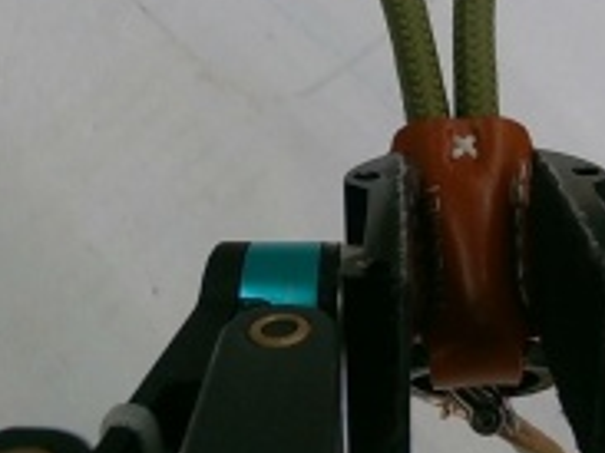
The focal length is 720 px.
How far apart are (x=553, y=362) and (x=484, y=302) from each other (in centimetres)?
1.1

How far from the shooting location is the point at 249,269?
84 mm

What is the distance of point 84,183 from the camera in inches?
10.01

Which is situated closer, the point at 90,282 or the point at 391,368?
the point at 391,368

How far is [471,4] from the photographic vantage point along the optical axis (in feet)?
0.318

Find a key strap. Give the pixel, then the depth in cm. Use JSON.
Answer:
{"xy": [457, 229], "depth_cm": 9.0}

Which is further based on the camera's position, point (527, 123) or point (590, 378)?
point (527, 123)

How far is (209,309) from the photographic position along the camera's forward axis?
0.266 ft

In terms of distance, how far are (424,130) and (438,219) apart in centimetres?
1.2

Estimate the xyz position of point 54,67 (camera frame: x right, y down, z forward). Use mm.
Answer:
(-89, -58, 271)

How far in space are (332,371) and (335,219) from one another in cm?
18.0

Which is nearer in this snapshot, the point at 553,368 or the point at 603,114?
the point at 553,368

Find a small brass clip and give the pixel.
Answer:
(533, 441)

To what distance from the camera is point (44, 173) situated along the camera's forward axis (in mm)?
257

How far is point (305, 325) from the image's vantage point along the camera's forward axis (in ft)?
0.229

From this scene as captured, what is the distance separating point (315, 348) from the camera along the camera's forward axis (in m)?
0.066

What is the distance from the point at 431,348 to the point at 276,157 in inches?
6.56

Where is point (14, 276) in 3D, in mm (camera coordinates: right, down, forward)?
(-91, 15, 245)

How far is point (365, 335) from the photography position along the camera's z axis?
0.246 feet
